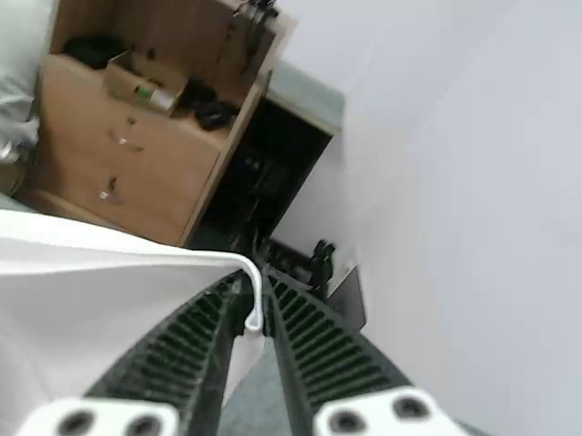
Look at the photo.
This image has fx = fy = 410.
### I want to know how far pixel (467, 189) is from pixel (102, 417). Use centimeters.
105.1

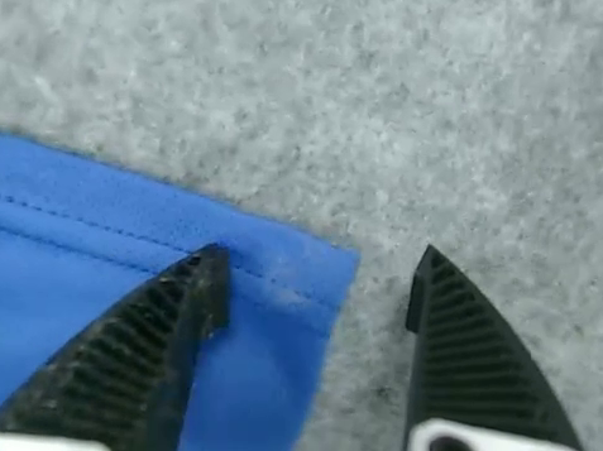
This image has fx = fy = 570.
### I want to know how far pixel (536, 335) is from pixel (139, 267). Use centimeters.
9.7

